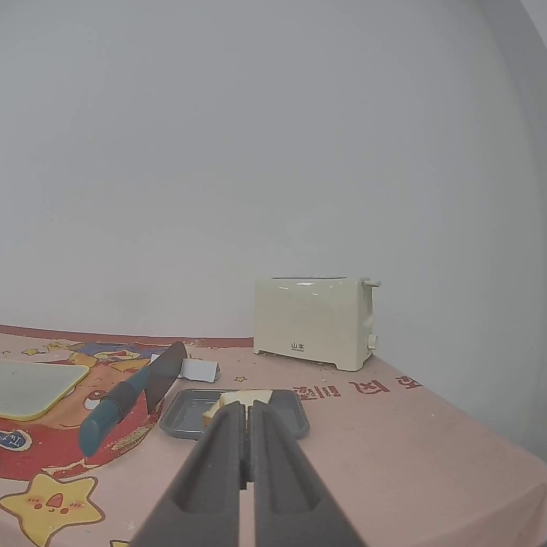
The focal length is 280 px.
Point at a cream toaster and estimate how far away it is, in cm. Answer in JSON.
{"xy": [304, 317], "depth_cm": 50.2}
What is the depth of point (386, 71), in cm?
73.5
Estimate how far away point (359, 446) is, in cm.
23.8
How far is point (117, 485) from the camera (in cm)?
18.3
